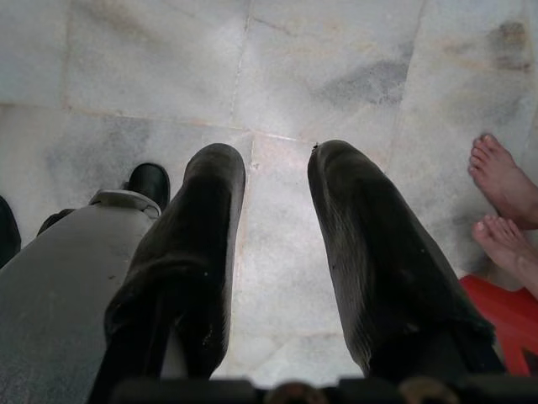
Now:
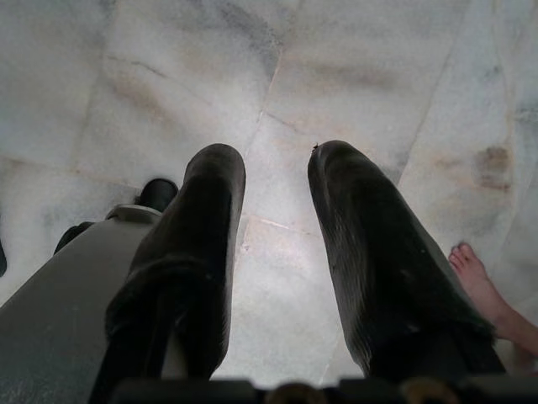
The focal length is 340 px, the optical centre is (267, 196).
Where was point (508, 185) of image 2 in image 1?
[528, 64]
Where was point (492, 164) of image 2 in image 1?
[507, 43]
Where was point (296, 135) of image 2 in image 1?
[289, 38]
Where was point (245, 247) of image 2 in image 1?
[255, 166]
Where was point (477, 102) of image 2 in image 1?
out of view
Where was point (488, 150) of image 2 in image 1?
[502, 27]
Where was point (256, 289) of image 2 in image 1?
[273, 209]
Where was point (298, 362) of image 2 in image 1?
[328, 280]
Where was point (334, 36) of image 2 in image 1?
out of view
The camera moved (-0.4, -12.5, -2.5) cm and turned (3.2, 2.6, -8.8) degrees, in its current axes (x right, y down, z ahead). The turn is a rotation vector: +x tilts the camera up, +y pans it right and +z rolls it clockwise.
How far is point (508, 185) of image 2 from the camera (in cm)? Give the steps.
Same point in image 1: (528, 64)
Lens distortion: small
Without the rotation = (528, 64) rotated by (-3.2, -2.6, 8.8) degrees = (515, 127)
Disparity in y = 127 - 185 = -58 px
Pixels from centre = 127 - 196 = -69 px
Depth = (focal length × move down - pixels from centre × move ahead) / disparity = (340 × (-12.5) - (-69) × (-2.5)) / (-58) = (-4250 - 172.5) / (-58) = -4422.5 / (-58) = 76.2 cm
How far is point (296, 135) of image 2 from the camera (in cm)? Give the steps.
Same point in image 1: (289, 38)
Lens distortion: small
Without the rotation = (289, 38) rotated by (-3.2, -2.6, 8.8) degrees = (295, 65)
Disparity in y = 65 - 135 = -70 px
Pixels from centre = 65 - 196 = -131 px
Depth = (focal length × move down - pixels from centre × move ahead) / disparity = (340 × (-12.5) - (-131) × (-2.5)) / (-70) = (-4250 - 327.5) / (-70) = -4577.5 / (-70) = 65.4 cm
